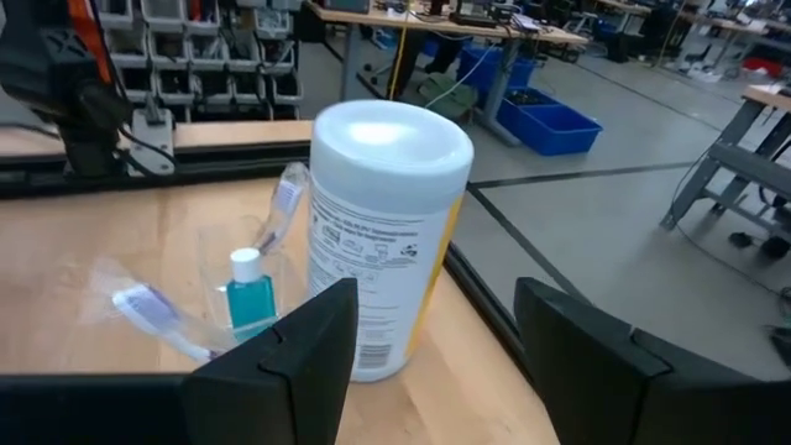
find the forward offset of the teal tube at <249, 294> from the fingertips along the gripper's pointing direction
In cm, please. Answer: 18.3 cm
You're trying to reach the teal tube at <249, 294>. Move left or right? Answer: Left
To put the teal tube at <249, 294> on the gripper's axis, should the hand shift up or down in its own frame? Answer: Down
